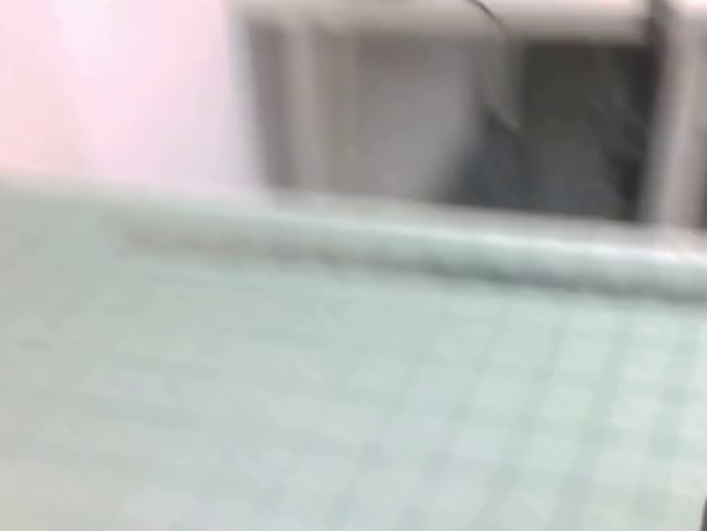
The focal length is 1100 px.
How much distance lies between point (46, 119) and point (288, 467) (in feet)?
1.832

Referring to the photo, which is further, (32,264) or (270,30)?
(270,30)

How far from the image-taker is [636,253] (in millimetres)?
724

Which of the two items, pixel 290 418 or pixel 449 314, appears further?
pixel 449 314

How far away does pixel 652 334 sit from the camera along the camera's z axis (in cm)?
65.8

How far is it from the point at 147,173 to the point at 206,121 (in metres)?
0.142

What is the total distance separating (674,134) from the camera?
4.775 feet

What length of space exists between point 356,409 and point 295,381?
0.044 metres

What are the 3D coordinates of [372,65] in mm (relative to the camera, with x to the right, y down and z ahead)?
(29, -300, 1686)

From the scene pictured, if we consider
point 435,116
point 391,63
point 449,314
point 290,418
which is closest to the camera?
point 290,418

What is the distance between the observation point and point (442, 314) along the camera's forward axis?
2.260 feet

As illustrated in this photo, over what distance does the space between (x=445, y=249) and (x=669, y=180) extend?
85.8 centimetres

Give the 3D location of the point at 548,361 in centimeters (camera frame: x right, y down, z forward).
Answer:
(11.4, 5.6, 64.4)

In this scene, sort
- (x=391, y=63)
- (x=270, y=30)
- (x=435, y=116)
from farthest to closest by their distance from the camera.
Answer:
1. (x=435, y=116)
2. (x=391, y=63)
3. (x=270, y=30)

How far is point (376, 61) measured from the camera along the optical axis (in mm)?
1702

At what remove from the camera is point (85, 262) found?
0.760m

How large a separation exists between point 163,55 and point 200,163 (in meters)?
0.158

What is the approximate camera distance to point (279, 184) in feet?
5.112

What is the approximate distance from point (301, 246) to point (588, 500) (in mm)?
290

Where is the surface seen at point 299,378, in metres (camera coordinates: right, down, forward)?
(-0.032, 0.066, 0.646)

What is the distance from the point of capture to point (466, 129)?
2.216 metres

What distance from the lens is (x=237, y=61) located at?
4.469 ft

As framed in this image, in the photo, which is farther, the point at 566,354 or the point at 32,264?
the point at 32,264
